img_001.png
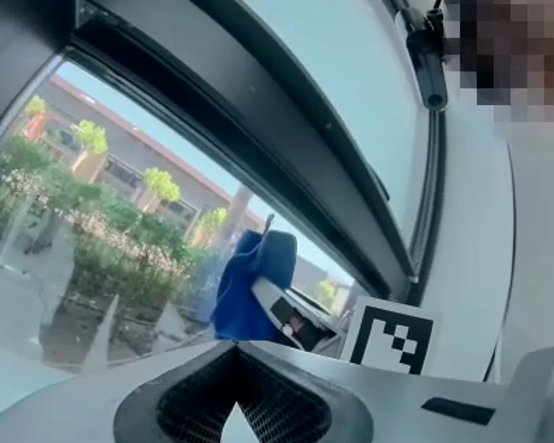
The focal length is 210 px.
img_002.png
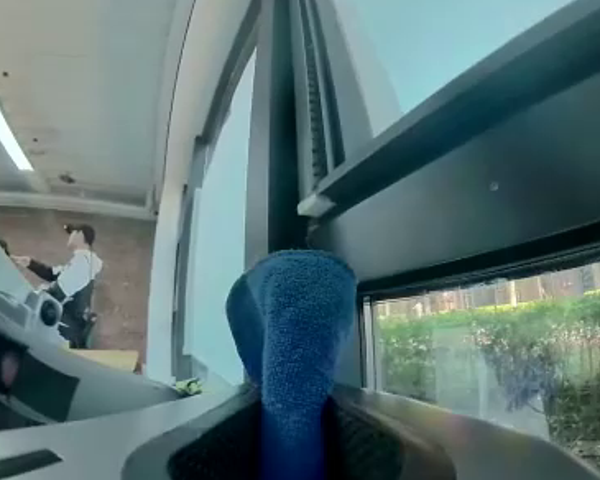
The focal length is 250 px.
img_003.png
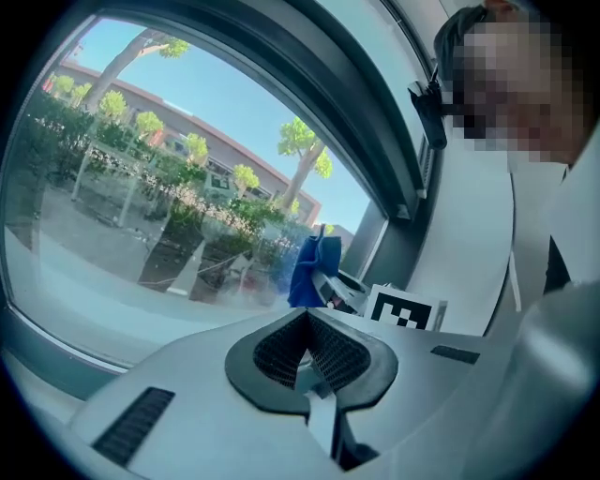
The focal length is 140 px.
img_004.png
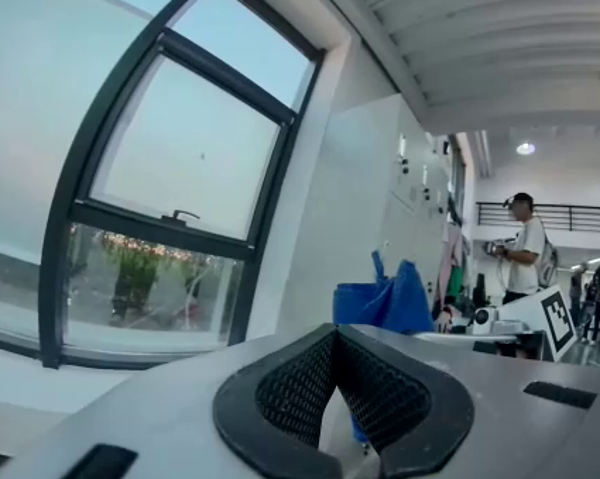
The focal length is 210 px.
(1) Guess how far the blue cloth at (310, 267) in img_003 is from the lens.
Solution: Approximately 9.1 in.
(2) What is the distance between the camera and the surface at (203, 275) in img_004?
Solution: Approximately 46.1 in.
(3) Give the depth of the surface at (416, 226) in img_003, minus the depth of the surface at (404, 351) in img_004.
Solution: 11.3 in.
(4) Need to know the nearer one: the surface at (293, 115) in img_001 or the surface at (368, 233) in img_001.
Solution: The surface at (293, 115) in img_001.
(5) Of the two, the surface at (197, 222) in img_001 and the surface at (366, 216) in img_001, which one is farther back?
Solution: The surface at (366, 216) in img_001.
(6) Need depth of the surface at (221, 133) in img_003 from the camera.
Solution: Approximately 6.6 in.
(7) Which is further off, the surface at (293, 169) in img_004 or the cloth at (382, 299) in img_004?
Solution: The surface at (293, 169) in img_004.
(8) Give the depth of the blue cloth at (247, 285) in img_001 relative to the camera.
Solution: Approximately 9.3 in.
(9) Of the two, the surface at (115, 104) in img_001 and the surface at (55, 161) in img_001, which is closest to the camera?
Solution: The surface at (55, 161) in img_001.
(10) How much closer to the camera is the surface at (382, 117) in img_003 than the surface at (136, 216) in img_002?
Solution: 122.1 in.
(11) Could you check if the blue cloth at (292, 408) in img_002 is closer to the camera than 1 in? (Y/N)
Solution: N.
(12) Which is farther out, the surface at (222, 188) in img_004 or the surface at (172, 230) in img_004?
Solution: The surface at (222, 188) in img_004.
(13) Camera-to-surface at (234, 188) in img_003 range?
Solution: Approximately 8.4 in.
